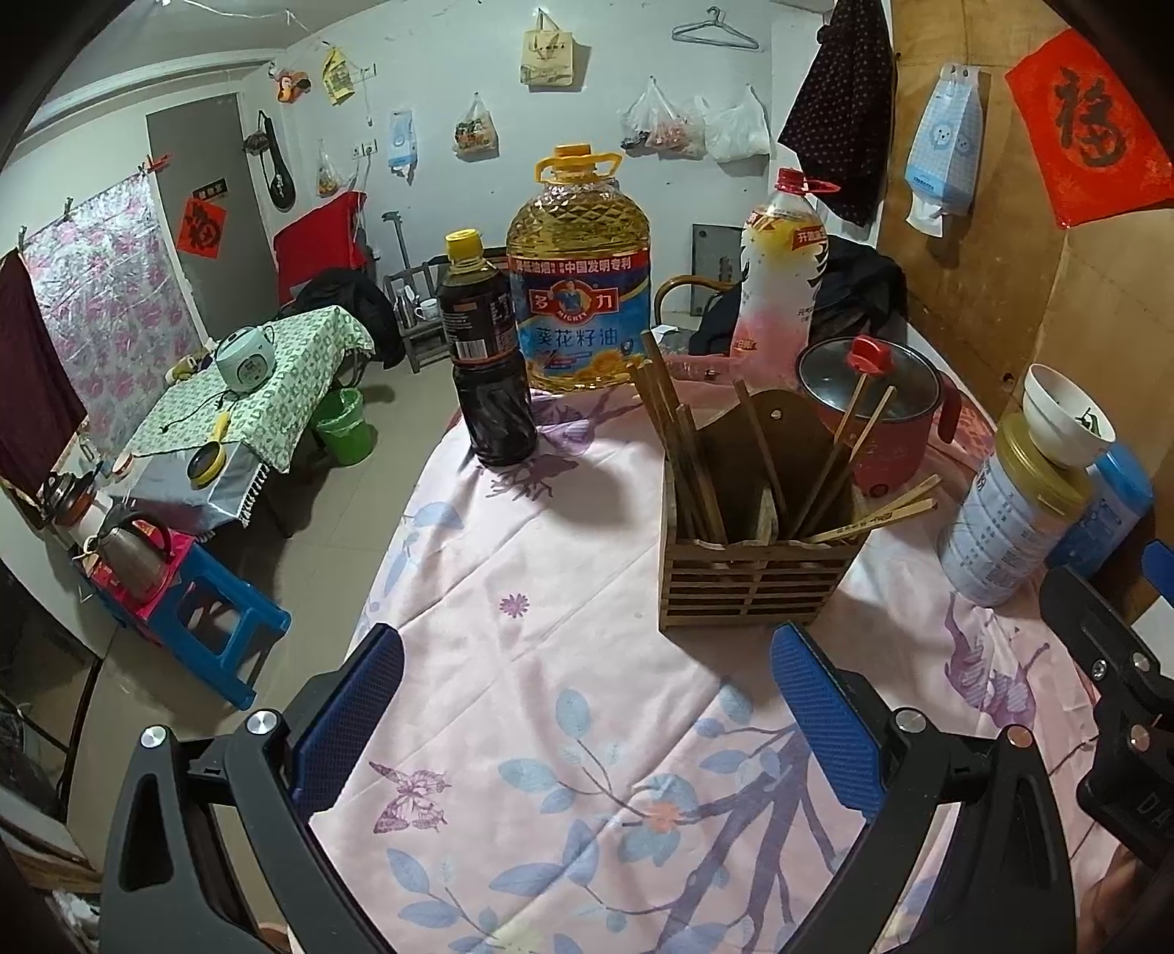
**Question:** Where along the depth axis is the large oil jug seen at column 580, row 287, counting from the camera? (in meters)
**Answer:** 0.44 m.

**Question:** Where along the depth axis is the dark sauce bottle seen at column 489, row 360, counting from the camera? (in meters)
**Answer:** 0.43 m.

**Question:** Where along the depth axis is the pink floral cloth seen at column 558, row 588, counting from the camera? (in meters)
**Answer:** 0.40 m.

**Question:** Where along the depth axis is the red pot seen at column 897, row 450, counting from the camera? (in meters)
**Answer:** 0.37 m.

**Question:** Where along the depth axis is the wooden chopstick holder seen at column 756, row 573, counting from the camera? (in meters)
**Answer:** 0.30 m.

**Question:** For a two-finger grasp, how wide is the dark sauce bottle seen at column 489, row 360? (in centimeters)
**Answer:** 7 cm.

